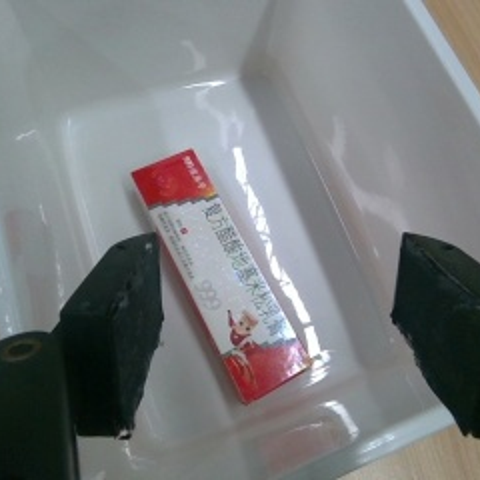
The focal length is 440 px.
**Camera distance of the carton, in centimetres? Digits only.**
23.5

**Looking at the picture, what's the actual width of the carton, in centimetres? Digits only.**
3.8

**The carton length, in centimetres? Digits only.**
14.2

